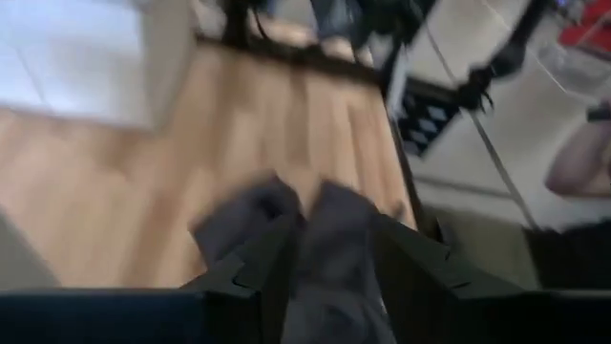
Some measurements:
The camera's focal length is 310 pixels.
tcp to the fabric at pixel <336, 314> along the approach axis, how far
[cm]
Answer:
17.2 centimetres
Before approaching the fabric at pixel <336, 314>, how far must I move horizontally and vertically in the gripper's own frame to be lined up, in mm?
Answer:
21 millimetres to the right / 208 millimetres down
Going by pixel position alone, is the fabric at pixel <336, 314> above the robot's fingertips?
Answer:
no
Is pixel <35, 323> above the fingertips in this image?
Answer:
no
